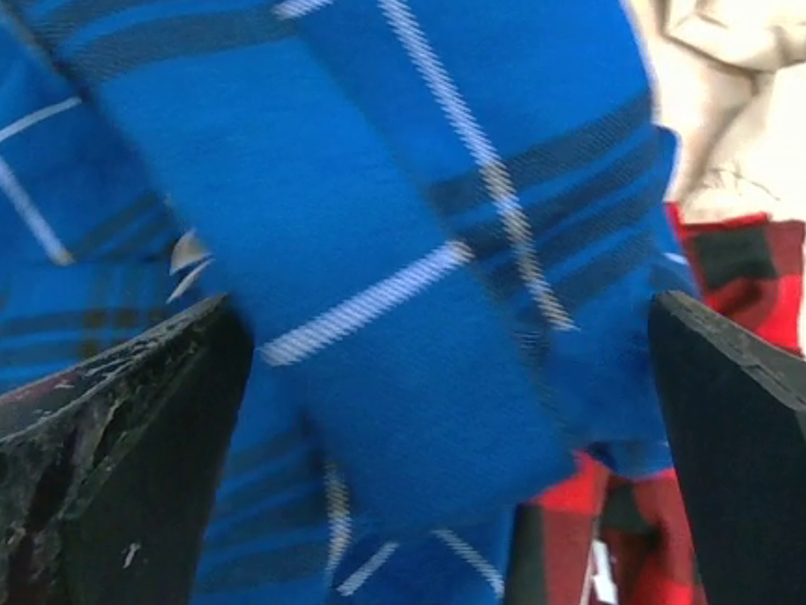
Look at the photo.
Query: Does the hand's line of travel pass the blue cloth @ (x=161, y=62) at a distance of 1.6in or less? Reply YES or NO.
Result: NO
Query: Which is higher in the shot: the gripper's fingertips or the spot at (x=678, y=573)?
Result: The gripper's fingertips
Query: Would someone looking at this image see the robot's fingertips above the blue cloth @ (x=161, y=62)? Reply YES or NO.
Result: NO
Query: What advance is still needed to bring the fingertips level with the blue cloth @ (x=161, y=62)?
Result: About 0.4in
